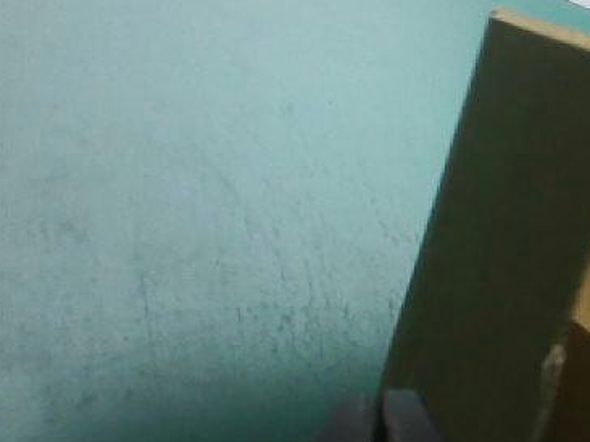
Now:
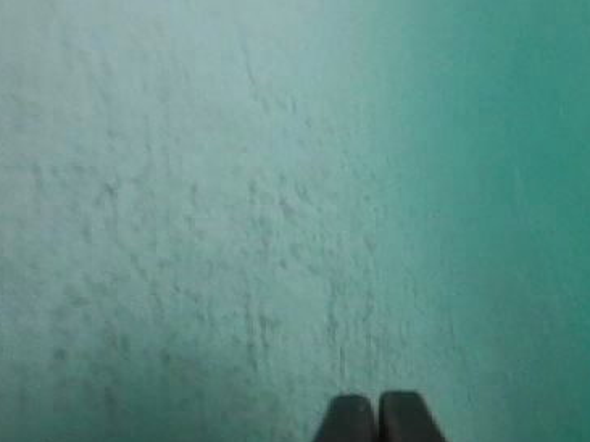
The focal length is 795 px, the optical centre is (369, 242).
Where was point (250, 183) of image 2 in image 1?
[389, 299]
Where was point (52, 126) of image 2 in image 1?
[244, 278]
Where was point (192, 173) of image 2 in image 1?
[344, 298]
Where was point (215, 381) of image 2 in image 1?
out of view
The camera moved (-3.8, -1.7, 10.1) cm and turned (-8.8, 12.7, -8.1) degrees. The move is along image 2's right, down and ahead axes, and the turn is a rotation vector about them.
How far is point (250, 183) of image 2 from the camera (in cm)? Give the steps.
In image 1: (389, 299)
Lens distortion: small
Corrected for the turn = (389, 299) rotated by (8.8, -12.7, 8.1) degrees = (211, 166)
Disparity in x = 211 − 250 = -39 px
Pixels from centre = 211 − 369 = -158 px
Depth = (focal length × move right − pixels from centre × move ahead) / disparity = (795 × (-3.8) − (-158) × 10.1) / (-39) = (-3021 − (-1595.8)) / (-39) = -1425.2 / (-39) = 36.5 cm
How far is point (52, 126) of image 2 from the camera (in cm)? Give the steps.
In image 1: (244, 278)
Lens distortion: small
Corrected for the turn = (244, 278) rotated by (8.8, -12.7, 8.1) degrees = (57, 121)
Disparity in x = 57 − 52 = 5 px, too small to triangulate
Estimated depth ≈ 29.9 cm
